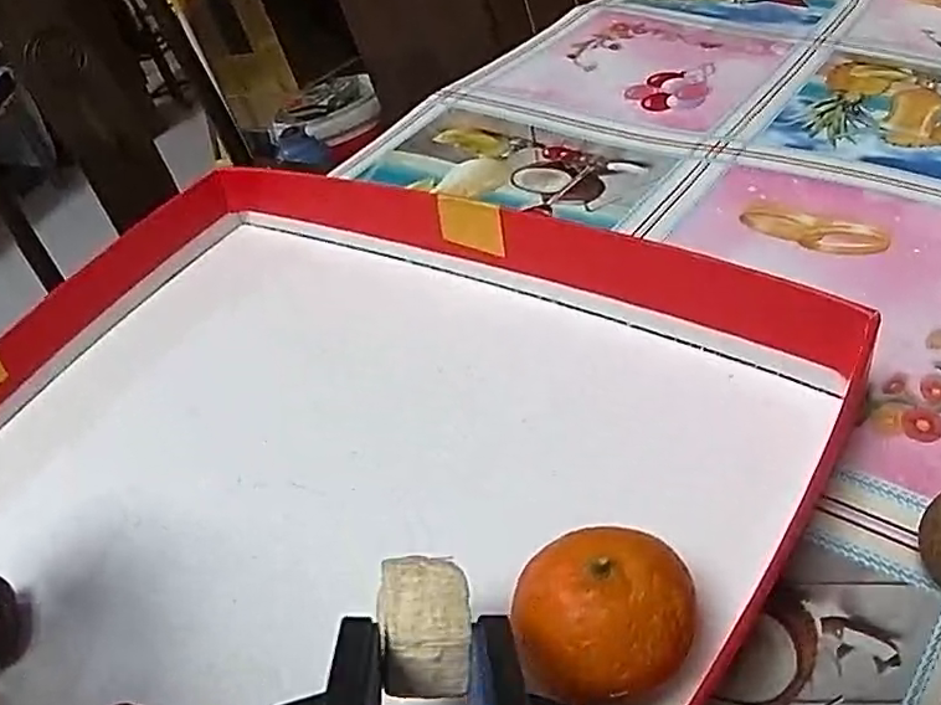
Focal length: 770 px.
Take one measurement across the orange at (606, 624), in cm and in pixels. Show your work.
True size ~ 3.0 cm
Edge pixels: (583, 529), (625, 698)
Size in the image = sqrt((625 - 583)**2 + (698 - 529)**2) = 174 px
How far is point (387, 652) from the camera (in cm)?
11.7
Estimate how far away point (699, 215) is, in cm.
24.4
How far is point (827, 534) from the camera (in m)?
0.15
